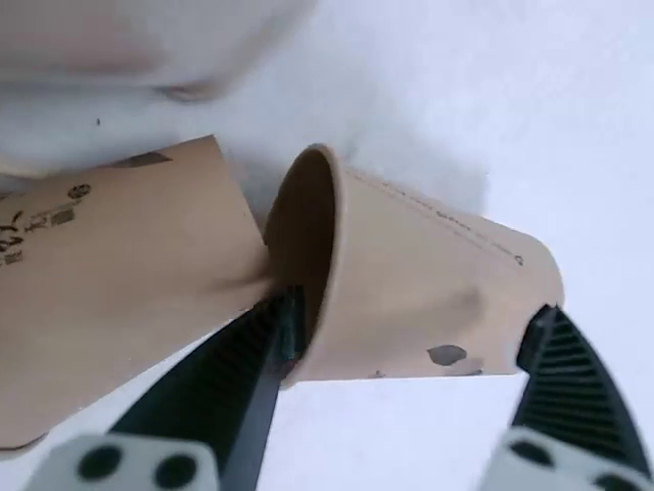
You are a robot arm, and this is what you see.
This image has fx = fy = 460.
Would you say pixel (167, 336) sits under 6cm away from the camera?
No
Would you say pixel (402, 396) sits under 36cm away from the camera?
Yes
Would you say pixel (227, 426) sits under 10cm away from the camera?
Yes
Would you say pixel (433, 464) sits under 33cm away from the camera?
Yes
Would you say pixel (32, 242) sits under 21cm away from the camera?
Yes
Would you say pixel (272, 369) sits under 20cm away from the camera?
Yes
